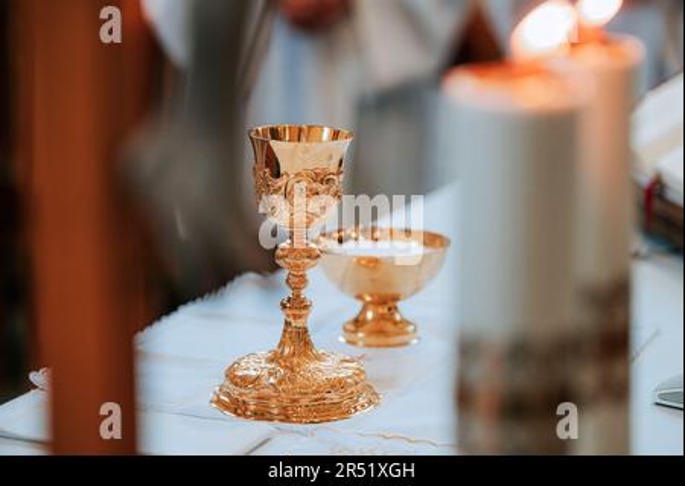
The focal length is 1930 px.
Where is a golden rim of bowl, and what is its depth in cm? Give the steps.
Location: (384, 236)
Opposite edges: (318, 236), (449, 239)
Apparent size = √((449 − 318)² + (239 − 236)²) = 131 px
Real size ≈ 12.2 cm
Distance from the camera = focal length × real size / apparent size = 1930 × 12.2 / 131 = 179.7 cm
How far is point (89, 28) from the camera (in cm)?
95.1
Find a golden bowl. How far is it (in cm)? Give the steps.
Location: (381, 278)
Opposite edges: (372, 346), (387, 229)
Apparent size = √((387 − 372)² + (346 − 229)²) = 118 px
Real size ≈ 10.8 cm
Distance from the camera = focal length × real size / apparent size = 1930 × 10.8 / 118 = 176.6 cm
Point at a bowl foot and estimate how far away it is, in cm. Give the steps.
Location: (379, 328)
Opposite edges: (343, 328), (416, 328)
Apparent size = 416 − 343 = 73 px
Real size ≈ 6.7 cm
Distance from the camera = focal length × real size / apparent size = 1930 × 6.7 / 73 = 177.1 cm
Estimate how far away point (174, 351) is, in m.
1.734
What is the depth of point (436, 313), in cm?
186.8
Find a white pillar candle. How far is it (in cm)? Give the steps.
Location: (603, 238)
Opposite edges: (600, 31), (603, 451)
Apparent size = √((603 − 600)² + (451 − 31)²) = 420 px
Real size ≈ 18.8 cm
Distance from the camera = focal length × real size / apparent size = 1930 × 18.8 / 420 = 86.4 cm
